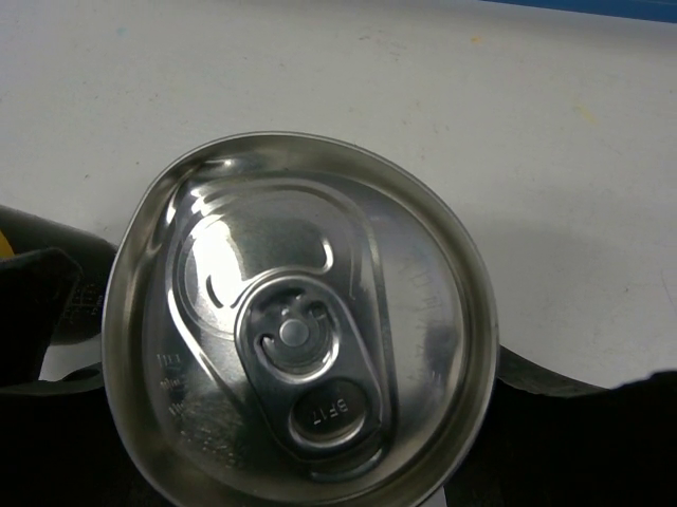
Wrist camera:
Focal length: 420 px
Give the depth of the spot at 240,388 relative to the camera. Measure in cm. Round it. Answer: 7 centimeters
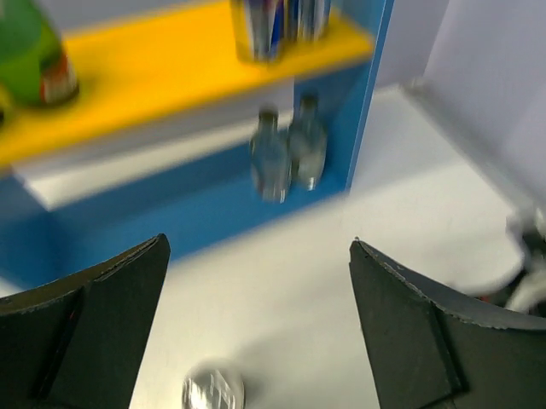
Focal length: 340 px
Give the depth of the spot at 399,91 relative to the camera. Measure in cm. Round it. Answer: 78 centimeters
